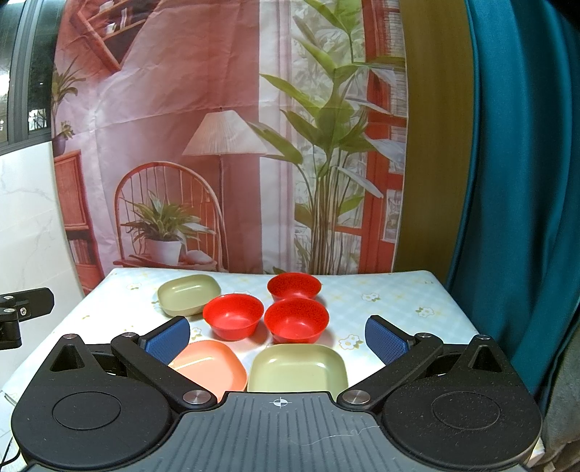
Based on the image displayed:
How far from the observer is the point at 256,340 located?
0.490 metres

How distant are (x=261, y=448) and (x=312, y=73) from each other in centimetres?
74.3

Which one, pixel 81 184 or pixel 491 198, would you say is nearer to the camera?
pixel 491 198

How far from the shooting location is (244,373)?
38.2 centimetres

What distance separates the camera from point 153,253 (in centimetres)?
85.3

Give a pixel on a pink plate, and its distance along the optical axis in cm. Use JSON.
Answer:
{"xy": [208, 367], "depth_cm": 41.7}

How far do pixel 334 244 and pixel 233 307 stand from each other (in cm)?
35.9

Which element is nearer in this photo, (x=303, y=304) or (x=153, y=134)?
(x=303, y=304)

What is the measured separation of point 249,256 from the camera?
2.679 feet

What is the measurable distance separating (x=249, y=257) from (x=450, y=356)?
761mm

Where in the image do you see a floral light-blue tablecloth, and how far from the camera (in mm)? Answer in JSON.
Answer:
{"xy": [392, 301], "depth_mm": 590}

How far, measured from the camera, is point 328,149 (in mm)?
660

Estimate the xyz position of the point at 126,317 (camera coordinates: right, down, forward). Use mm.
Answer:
(-349, 144, 536)

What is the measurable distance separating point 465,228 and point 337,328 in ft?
1.752

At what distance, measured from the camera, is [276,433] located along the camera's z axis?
47 millimetres

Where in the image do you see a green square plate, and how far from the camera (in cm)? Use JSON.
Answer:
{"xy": [189, 293], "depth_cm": 63.5}

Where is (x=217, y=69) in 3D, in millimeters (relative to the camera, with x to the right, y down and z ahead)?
(-169, -504, 598)

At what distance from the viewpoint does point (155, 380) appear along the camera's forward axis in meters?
0.061

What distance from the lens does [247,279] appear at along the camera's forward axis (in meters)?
0.720

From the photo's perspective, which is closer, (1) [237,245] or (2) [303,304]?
(2) [303,304]

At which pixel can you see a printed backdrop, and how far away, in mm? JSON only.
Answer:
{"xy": [218, 145], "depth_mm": 688}

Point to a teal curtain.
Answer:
[515,182]
